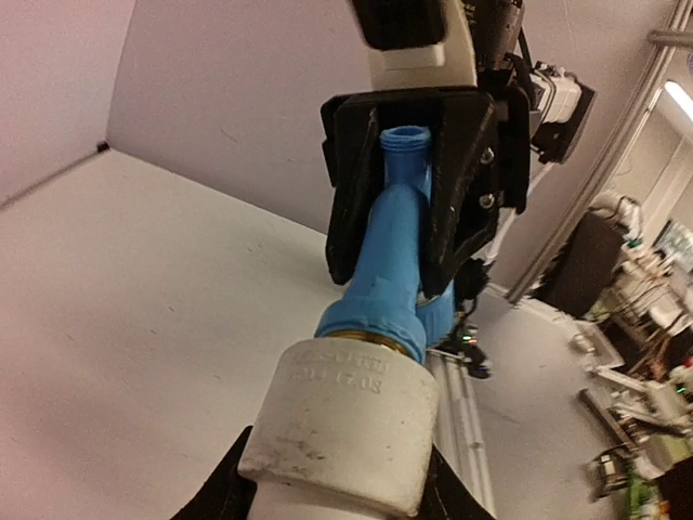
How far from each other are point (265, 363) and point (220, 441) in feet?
0.416

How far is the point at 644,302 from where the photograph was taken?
283.0 cm

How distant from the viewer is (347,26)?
1.948ft

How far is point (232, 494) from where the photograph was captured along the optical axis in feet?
0.205

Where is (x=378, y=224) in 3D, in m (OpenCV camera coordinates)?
(0.012, -0.009, 0.109)

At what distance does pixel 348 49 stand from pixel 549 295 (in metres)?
1.190

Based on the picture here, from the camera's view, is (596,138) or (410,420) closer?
(410,420)

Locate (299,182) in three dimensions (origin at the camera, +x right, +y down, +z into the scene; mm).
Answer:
(-78, -146, 750)

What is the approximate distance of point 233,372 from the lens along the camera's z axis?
408 mm

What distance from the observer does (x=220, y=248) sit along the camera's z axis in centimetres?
58.8

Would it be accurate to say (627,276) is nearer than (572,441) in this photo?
No

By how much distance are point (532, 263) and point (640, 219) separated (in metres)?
1.508

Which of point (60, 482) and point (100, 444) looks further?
point (100, 444)

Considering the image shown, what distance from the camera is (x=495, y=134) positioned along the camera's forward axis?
5.40 inches

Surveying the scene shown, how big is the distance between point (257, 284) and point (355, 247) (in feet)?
1.501

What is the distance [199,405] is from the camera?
35.2cm

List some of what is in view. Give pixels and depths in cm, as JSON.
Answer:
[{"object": "small white cylindrical plastic fitting", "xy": [341, 417], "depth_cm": 5.6}, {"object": "bright-blue T-shaped plastic tap", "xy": [390, 255], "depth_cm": 9.8}]

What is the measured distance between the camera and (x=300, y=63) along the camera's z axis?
63.4 centimetres
